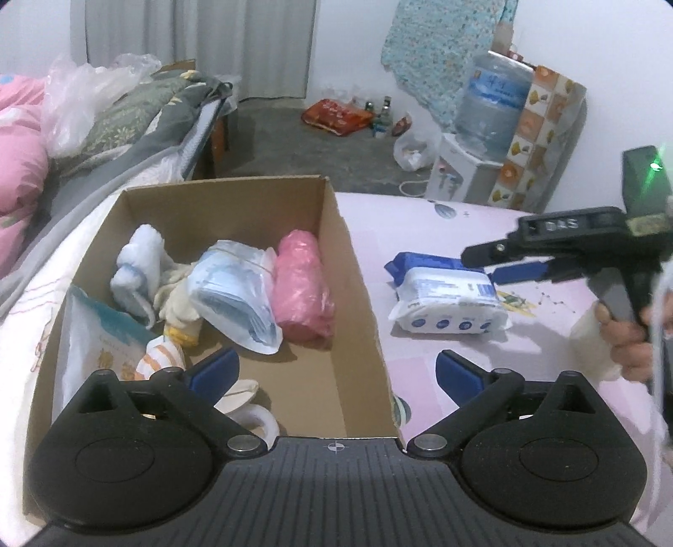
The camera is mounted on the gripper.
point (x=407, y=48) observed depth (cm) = 164.3
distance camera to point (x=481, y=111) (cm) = 90.6
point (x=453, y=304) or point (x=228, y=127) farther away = point (x=228, y=127)
